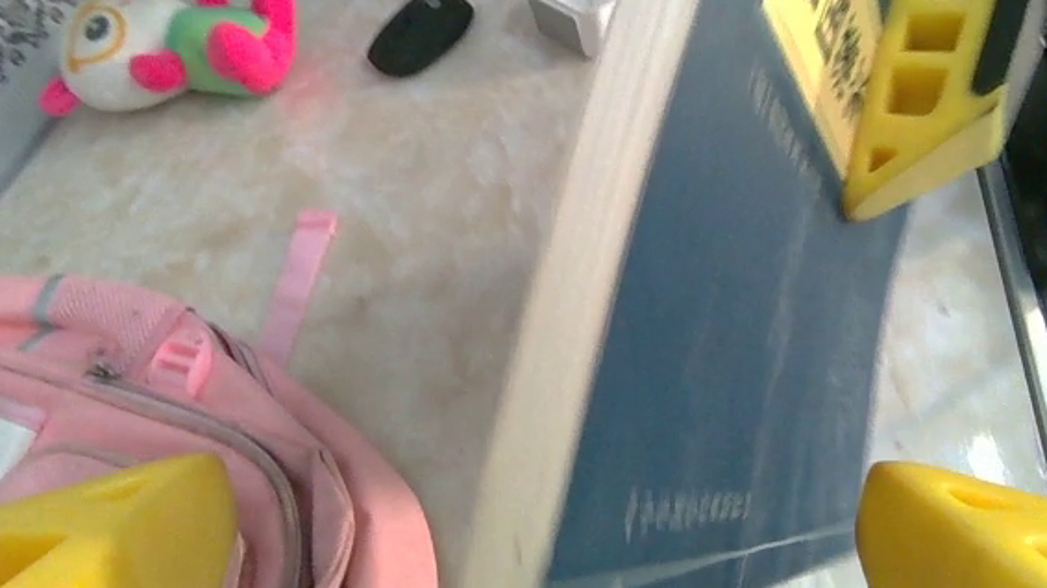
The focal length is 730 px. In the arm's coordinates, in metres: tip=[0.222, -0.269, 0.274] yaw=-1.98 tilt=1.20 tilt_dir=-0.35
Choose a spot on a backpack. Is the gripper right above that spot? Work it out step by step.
Backpack: at (104, 378)
Going straight down, the gripper lands at: (558, 494)
Error right in the image ≈ -0.284 m
Error up in the image ≈ 0.163 m
Image right, in the arm's axes = (cos(yaw), sin(yaw)) = (cos(-1.98), sin(-1.98)) = (-0.398, -0.917)
Image up, in the arm's axes = (-sin(yaw), cos(yaw)) = (0.917, -0.398)
Move = error right · image right + error up · image up = -0.284 · (-0.398, -0.917) + 0.163 · (0.917, -0.398) = (0.263, 0.196) m
Goal = tip + move = (0.222, -0.269) + (0.263, 0.196) = (0.485, -0.073) m
Distance to move = √(0.263² + 0.196²) = 0.328 m
Lined up (within 0.02 m)? 0.328 ≥ 0.02, so no
